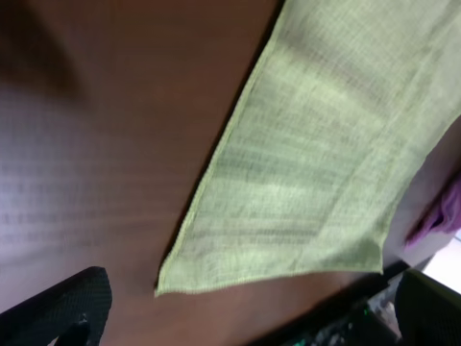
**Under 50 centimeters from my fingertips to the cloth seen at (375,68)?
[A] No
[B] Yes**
[B]

